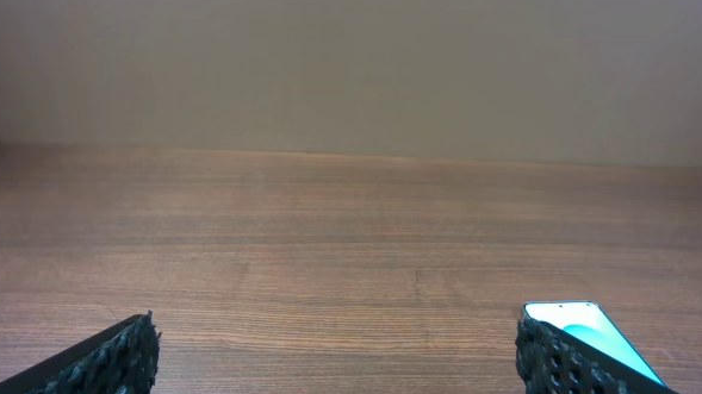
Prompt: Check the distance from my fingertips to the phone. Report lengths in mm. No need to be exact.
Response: 312 mm

